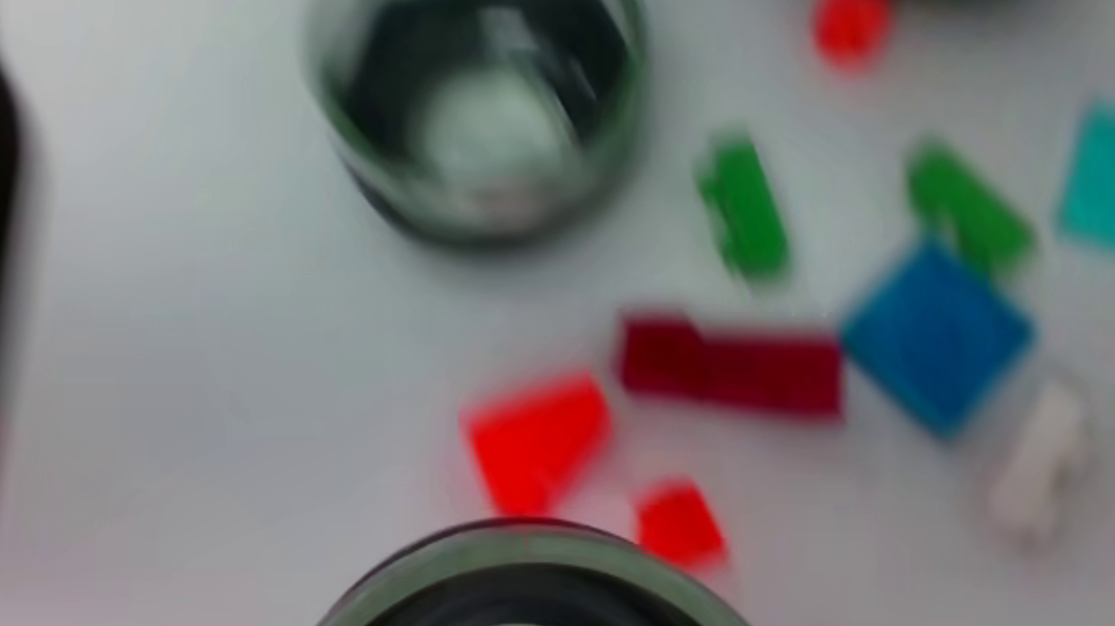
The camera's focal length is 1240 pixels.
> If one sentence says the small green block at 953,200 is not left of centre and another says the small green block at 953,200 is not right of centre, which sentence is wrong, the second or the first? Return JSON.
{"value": "the second"}
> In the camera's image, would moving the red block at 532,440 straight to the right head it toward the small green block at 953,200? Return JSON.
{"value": "yes"}
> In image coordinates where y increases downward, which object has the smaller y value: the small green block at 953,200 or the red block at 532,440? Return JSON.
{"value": "the small green block"}
